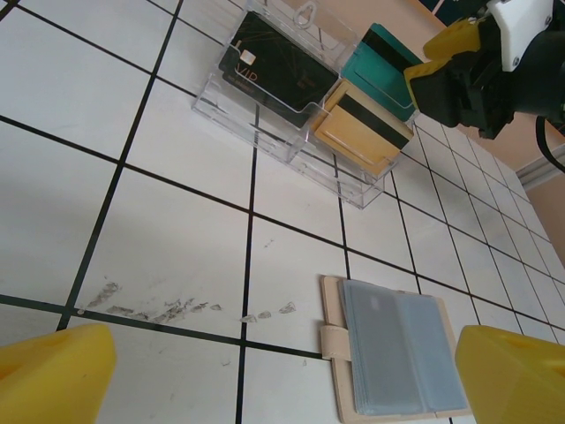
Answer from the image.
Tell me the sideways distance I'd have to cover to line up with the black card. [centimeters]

right by 1.0

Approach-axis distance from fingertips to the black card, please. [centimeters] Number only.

25.9

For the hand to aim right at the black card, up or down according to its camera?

up

